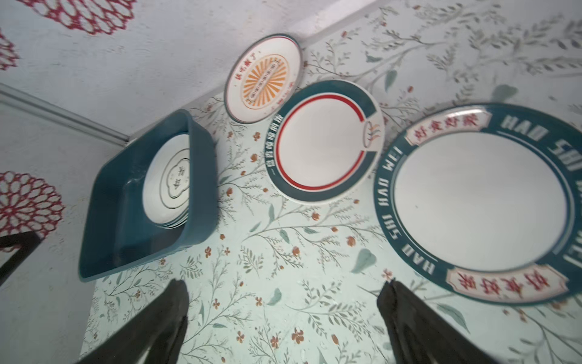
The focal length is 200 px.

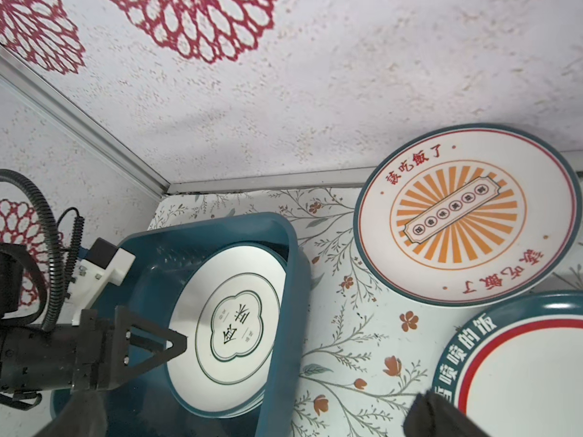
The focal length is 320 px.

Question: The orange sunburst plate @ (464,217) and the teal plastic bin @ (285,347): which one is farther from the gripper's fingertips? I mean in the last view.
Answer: orange sunburst plate

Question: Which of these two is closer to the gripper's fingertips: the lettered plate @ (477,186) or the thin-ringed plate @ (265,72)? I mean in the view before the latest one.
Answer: lettered plate

